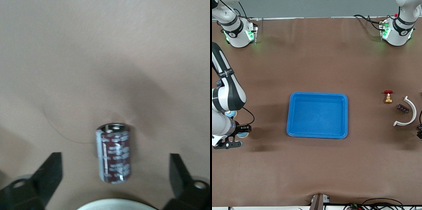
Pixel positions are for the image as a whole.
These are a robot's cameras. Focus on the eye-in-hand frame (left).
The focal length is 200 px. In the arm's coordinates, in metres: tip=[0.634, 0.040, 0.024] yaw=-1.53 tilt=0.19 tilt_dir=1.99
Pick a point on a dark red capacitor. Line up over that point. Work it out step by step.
Dark red capacitor: at (113, 160)
Where the gripper would land: (117, 162)
Gap right in the image ≈ -0.003 m
Gap up in the image ≈ 0.002 m
Image right, in the arm's axes = (cos(yaw), sin(yaw)) = (cos(-1.53), sin(-1.53)) = (0.041, -0.999)
Image up, in the arm's axes = (-sin(yaw), cos(yaw)) = (0.999, 0.041)
Move = gap right * image right + gap up * image up = -0.003 * (0.041, -0.999) + 0.002 * (0.999, 0.041) = (0.002, 0.003) m
Target = tip + move = (0.634, 0.040) + (0.002, 0.003) = (0.636, 0.043) m
Length of the move = sqrt(0.002^2 + 0.003^2) = 0.004 m
Lined up already (within 0.02 m)? 0.004 < 0.02, so yes
